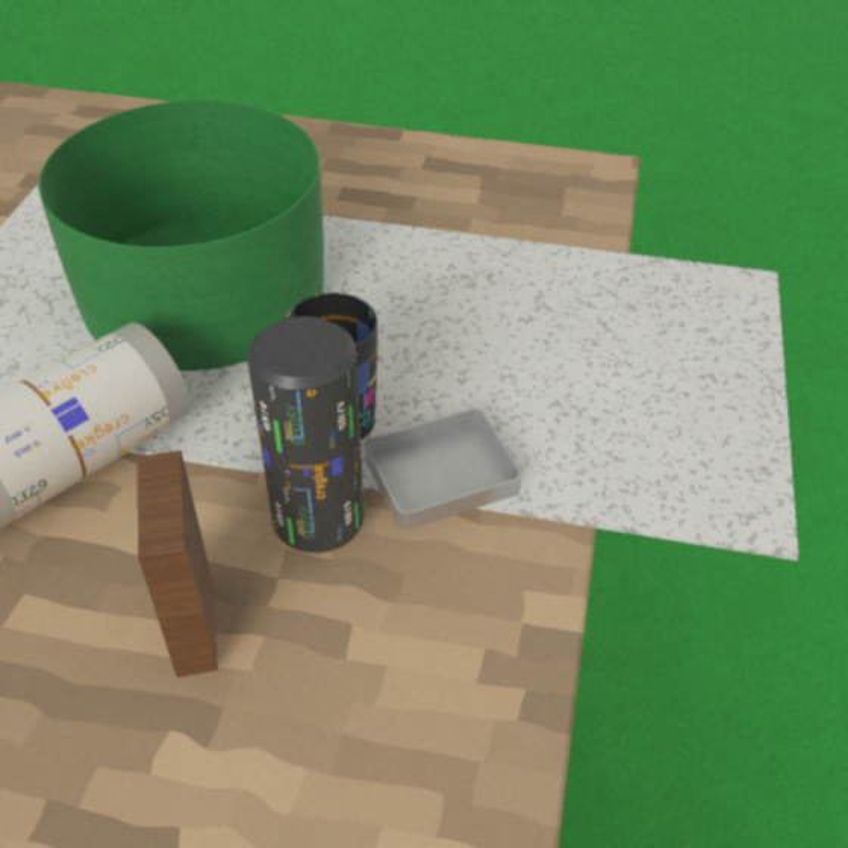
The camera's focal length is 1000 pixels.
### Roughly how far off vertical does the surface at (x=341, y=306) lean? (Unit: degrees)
1°.

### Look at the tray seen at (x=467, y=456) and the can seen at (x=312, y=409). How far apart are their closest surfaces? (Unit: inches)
0.5 inches.

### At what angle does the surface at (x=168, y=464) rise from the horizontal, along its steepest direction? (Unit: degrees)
0°.

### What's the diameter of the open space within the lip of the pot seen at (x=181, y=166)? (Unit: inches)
7.0 inches.

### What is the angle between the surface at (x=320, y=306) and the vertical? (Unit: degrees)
1°.

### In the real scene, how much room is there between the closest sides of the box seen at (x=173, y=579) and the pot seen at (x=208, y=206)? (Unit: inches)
6.4 inches.

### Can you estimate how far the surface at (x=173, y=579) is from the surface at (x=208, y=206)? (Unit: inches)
16.0 inches.

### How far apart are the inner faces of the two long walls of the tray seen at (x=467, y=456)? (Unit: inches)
2.4 inches.

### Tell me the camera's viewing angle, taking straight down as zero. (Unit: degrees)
45°.

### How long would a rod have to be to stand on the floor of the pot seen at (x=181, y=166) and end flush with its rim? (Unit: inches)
3.8 inches.

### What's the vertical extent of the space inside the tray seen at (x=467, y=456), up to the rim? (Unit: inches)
0.5 inches.

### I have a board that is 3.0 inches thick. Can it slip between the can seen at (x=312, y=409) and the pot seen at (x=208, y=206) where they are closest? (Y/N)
Y.

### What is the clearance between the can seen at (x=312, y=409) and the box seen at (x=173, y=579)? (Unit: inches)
1.7 inches.

